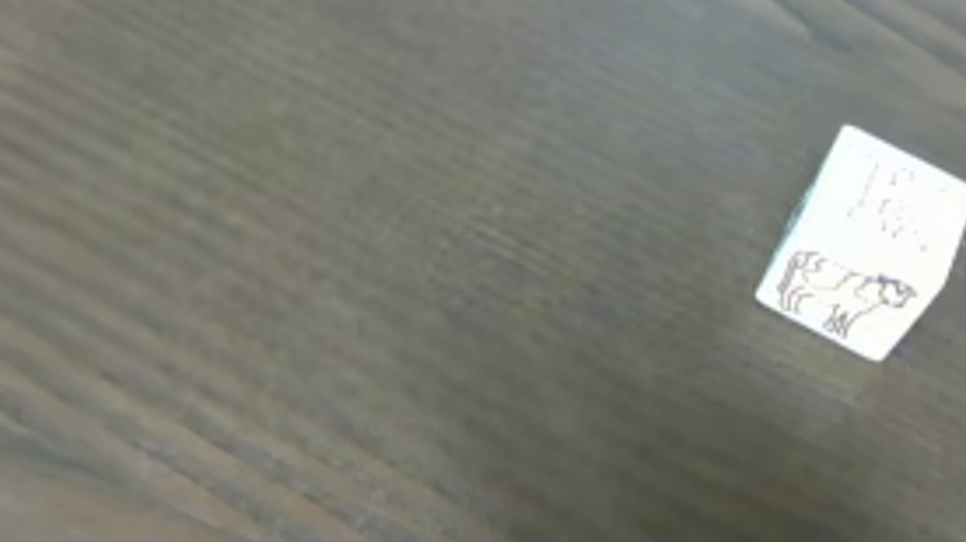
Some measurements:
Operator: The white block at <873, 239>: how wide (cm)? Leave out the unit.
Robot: 3.1
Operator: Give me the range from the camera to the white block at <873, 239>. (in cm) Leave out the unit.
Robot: 21.8
